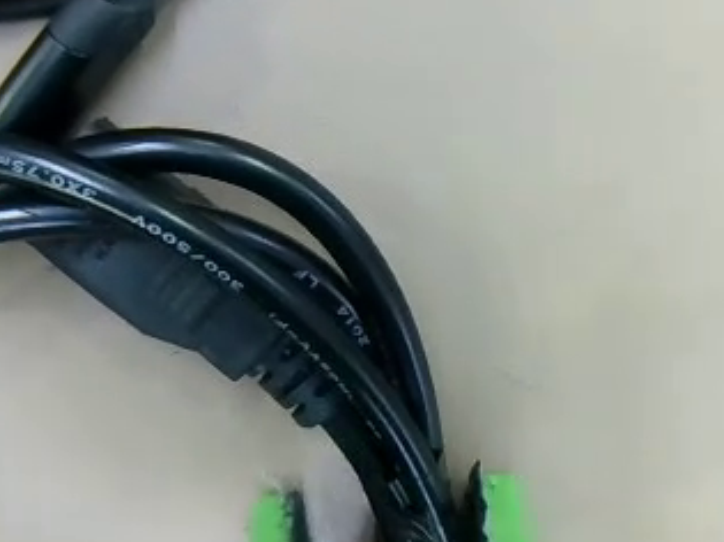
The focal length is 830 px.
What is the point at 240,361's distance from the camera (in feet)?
0.43

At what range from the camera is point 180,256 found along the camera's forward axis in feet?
0.40

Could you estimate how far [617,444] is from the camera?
157 mm

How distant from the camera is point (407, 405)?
140 mm

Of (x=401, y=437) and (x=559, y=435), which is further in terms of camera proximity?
(x=559, y=435)

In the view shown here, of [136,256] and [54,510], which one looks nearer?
[136,256]

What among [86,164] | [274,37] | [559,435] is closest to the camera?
[86,164]

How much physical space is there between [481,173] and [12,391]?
9.4cm

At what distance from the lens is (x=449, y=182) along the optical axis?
142 mm

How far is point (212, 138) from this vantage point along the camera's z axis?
123mm

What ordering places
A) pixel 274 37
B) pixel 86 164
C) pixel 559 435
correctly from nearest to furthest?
pixel 86 164 < pixel 274 37 < pixel 559 435

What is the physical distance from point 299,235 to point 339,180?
1.1cm

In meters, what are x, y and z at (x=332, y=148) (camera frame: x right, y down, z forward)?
(-0.005, -0.021, 0.140)

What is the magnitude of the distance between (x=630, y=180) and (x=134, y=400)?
0.323 ft

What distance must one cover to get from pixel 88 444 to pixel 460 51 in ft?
0.32

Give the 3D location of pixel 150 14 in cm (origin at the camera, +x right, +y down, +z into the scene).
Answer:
(-3.3, -4.0, 12.5)

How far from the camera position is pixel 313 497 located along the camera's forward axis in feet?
0.51

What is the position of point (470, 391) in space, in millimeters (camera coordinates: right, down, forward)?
(20, 22, 152)

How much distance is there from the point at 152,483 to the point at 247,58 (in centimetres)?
8.0

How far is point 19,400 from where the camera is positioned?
0.15 meters

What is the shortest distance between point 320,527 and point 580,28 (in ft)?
0.34

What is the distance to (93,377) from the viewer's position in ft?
0.48
